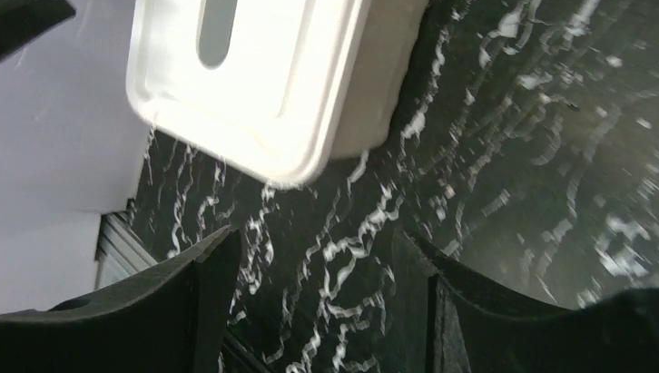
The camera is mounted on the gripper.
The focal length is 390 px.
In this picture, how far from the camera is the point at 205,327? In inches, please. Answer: about 4.3 inches
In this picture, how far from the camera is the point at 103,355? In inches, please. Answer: about 2.4 inches
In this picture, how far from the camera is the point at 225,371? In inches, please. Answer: about 20.9 inches
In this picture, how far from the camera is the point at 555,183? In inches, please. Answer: about 11.9 inches
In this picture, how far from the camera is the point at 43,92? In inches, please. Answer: about 20.2 inches
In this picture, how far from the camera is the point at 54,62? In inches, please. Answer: about 20.0 inches
